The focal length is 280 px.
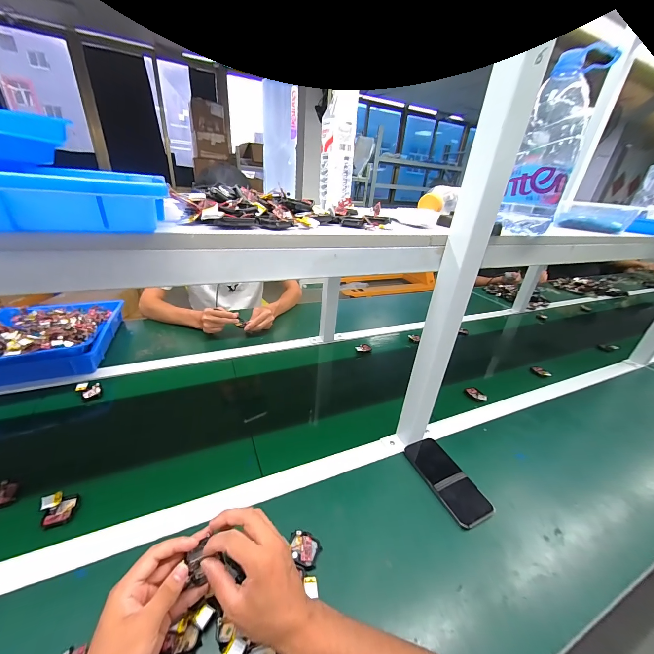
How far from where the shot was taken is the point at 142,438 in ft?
3.516

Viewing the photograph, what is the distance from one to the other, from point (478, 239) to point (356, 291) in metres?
2.322

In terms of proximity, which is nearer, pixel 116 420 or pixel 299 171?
pixel 116 420

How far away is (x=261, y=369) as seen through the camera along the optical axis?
110.8 centimetres

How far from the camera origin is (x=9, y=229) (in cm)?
21.9

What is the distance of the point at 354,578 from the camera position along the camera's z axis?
377mm

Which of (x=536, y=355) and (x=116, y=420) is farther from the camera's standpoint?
(x=536, y=355)

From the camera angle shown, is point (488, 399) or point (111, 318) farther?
point (111, 318)

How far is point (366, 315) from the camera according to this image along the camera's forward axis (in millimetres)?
1929

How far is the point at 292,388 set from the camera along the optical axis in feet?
3.990

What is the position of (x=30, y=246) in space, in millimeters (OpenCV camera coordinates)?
(-249, -68, 235)

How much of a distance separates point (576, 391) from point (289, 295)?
918 millimetres

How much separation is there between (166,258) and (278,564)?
13.41 inches

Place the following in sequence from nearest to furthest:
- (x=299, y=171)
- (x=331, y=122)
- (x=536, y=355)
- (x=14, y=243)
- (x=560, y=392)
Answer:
1. (x=14, y=243)
2. (x=331, y=122)
3. (x=560, y=392)
4. (x=536, y=355)
5. (x=299, y=171)

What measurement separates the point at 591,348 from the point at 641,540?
0.715 meters

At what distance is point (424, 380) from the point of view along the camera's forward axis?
1.633 feet

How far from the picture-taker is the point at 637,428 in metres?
0.699

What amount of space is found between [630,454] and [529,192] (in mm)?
585

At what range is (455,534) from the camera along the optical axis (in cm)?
42.9

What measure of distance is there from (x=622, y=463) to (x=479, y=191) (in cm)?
62.6

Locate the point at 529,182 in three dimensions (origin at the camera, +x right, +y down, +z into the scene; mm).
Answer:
(313, -223, 432)

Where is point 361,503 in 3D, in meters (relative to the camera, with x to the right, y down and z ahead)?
(0.057, 0.290, 0.462)

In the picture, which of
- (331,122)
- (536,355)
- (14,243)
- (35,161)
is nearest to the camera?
(14,243)
